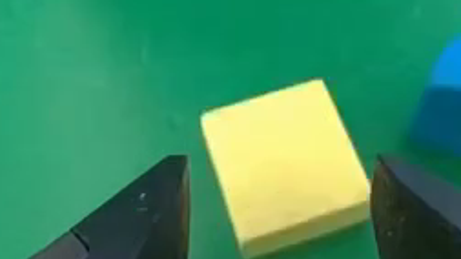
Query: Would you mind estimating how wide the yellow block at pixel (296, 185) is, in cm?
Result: About 3 centimeters, judging by the image.
